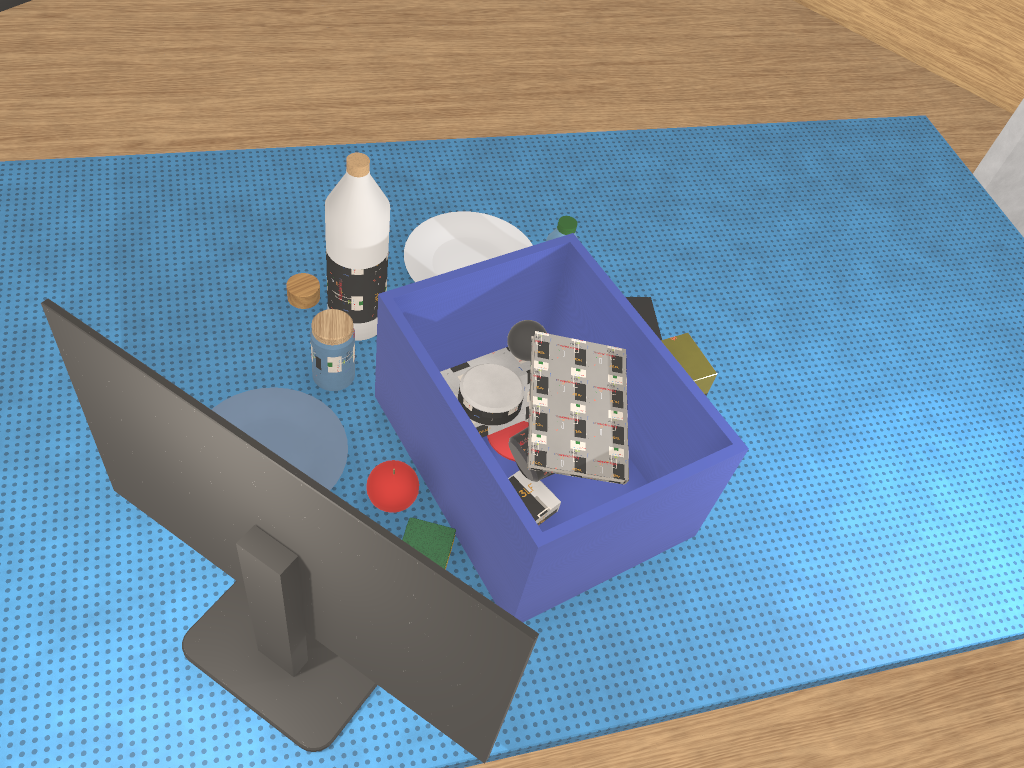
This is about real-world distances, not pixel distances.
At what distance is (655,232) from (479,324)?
48.5 centimetres

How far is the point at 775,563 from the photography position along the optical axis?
127.4cm

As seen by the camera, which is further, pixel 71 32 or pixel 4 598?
pixel 71 32

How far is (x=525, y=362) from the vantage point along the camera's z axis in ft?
4.205

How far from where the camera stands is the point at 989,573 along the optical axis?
1313 millimetres

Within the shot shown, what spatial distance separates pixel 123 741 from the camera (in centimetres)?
102.1

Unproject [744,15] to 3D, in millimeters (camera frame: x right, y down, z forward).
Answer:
(1005, -1593, 3991)

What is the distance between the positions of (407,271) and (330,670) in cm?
67.4

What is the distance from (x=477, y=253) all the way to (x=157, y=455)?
75.2cm

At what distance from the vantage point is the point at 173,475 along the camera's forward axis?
94.3 centimetres

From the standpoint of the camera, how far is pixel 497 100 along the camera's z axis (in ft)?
11.079

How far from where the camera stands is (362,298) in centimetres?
133.9

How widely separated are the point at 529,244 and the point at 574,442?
0.540m

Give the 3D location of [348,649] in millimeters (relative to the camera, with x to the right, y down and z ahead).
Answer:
(-174, 283, 984)

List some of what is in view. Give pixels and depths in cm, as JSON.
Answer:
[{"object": "jar", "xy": [333, 350], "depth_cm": 126.8}, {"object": "book", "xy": [578, 409], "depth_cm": 114.6}]

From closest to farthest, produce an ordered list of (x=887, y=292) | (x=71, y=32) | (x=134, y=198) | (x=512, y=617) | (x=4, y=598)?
(x=512, y=617), (x=4, y=598), (x=134, y=198), (x=887, y=292), (x=71, y=32)

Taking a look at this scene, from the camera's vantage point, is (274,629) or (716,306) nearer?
(274,629)

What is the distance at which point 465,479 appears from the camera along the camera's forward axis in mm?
1124
